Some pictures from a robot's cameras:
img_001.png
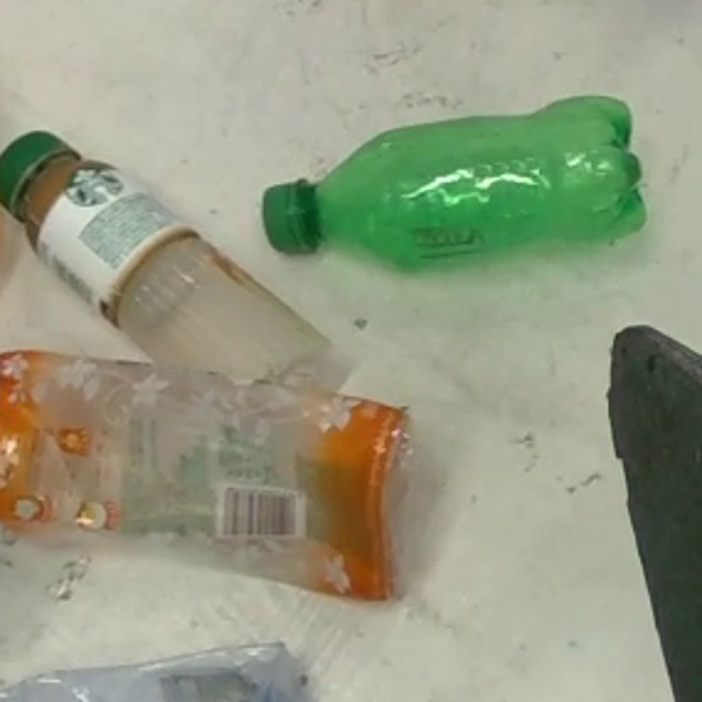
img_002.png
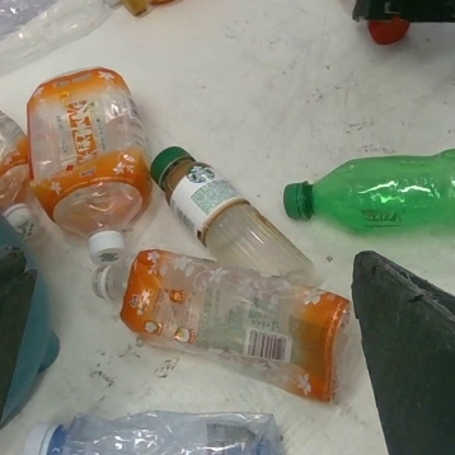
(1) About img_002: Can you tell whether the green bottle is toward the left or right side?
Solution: right
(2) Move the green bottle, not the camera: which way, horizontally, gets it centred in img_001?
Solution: left
